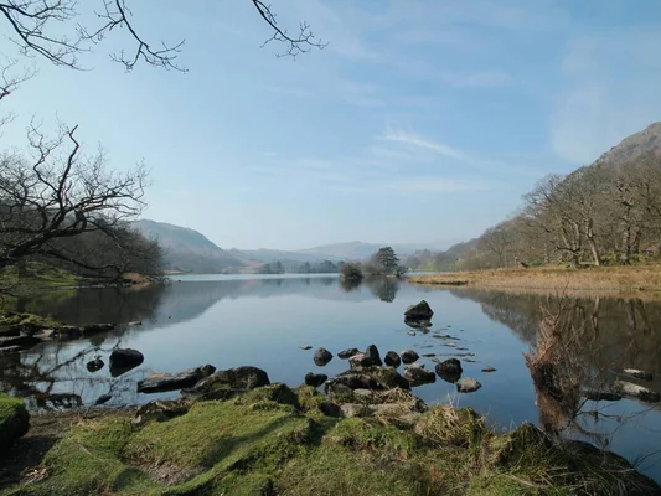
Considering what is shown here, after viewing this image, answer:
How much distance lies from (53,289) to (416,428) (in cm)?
7264

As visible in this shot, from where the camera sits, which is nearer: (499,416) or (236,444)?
(236,444)

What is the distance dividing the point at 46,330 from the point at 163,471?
24.7 m

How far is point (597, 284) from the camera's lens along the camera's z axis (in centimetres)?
4447

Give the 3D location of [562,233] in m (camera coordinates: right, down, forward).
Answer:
(34.97, -2.13, 63.22)

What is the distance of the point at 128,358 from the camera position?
18.4 m

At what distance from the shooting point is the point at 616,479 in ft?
18.3

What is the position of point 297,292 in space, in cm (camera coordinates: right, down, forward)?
(-561, 736, 6876)

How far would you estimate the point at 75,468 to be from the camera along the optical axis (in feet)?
19.2

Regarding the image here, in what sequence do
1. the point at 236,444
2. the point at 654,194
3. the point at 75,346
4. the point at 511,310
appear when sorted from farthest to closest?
the point at 654,194 > the point at 511,310 > the point at 75,346 > the point at 236,444

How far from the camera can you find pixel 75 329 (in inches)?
1033

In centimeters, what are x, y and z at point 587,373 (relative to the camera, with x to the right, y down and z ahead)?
(551, 271, 901)

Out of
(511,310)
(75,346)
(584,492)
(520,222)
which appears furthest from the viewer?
(520,222)

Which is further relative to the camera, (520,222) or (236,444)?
(520,222)

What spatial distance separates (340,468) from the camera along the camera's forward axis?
5.40 metres

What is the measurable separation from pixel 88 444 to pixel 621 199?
6043 cm

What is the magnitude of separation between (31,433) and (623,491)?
1094 centimetres

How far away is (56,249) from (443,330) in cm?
2155

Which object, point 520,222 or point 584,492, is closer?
point 584,492

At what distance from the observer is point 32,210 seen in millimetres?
11460

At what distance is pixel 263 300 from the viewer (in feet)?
172

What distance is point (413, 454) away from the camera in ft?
19.1

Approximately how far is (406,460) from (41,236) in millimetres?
10114
